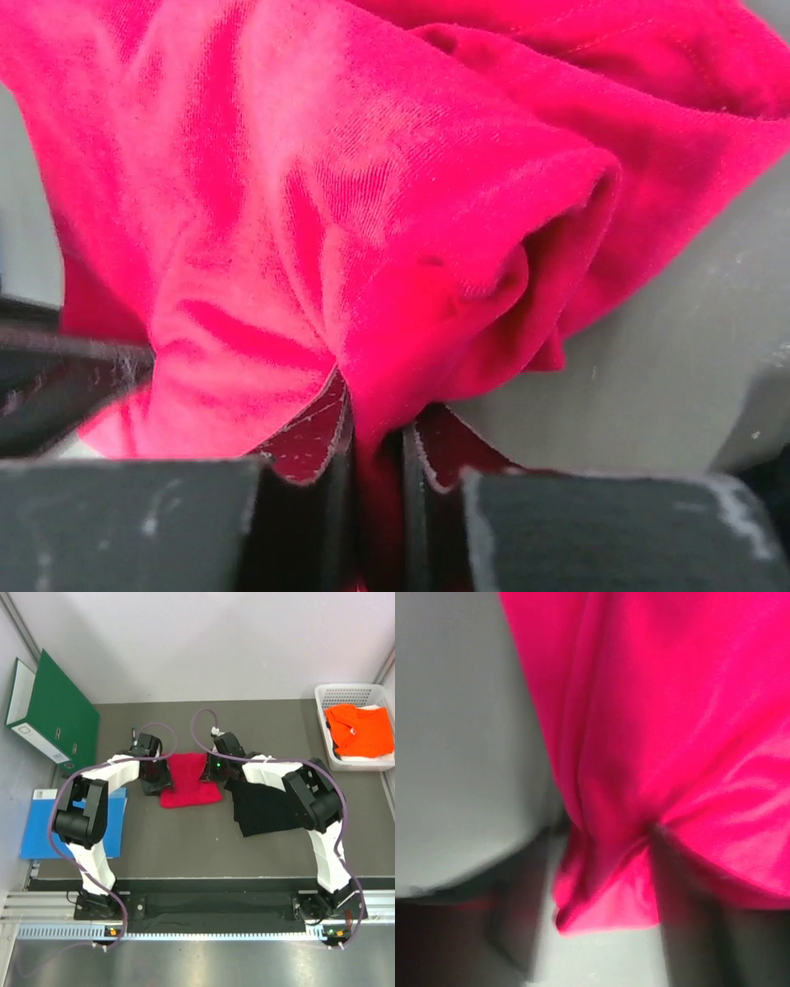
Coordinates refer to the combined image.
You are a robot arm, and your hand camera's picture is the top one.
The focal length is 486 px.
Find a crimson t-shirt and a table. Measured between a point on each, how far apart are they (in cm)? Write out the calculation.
Crimson t-shirt: at (308, 210), depth ≈ 11.1 cm
Table: at (691, 358), depth ≈ 11.2 cm
Difference in the image plane ≈ 9.6 cm
Depth difference = 11.2 - 11.1 = 0.1 cm
Straight-line distance = √(difference in the image plane² + depth difference²) = √(9.6² + 0.1²) = 9.6 cm
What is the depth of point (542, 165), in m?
0.08
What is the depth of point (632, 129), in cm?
9.8
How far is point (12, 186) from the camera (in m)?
0.24
